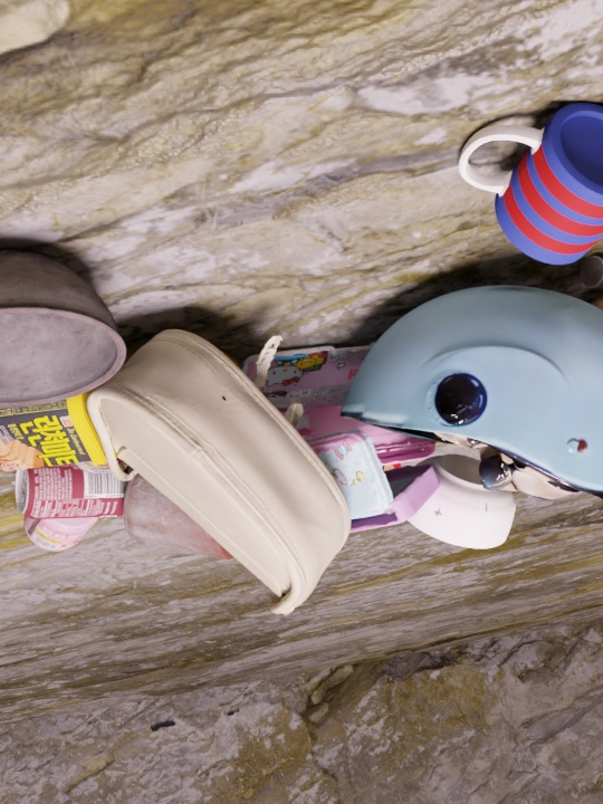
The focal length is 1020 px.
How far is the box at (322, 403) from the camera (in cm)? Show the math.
Endpoints: (302, 347), (386, 469)
Actual span ≈ 13.9 cm
Span in the image = √((386 − 302)² + (469 − 347)²) = 148 px
Distance = focal length × actual span ÷ span in the image = 1020 × 13.9 ÷ 148 = 95.8 cm
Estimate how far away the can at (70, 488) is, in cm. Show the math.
Endpoints: (15, 493), (125, 489)
Actual span ≈ 11.0 cm
Span in the image = √((125 − 15)² + (493 − 489)²) = 110 px
Distance = focal length × actual span ÷ span in the image = 1020 × 11.0 ÷ 110 = 102.0 cm
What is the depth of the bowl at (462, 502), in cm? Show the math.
Endpoints: (416, 510), (504, 543)
Actual span ≈ 8.5 cm
Span in the image = √((504 − 416)² + (543 − 510)²) = 94 px
Distance = focal length × actual span ÷ span in the image = 1020 × 8.5 ÷ 94 = 92.2 cm
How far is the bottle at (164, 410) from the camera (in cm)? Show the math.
Endpoints: (87, 406), (263, 406)
Actual span ≈ 15.7 cm
Span in the image = 263 − 87 = 176 px
Distance = focal length × actual span ÷ span in the image = 1020 × 15.7 ÷ 176 = 91.0 cm
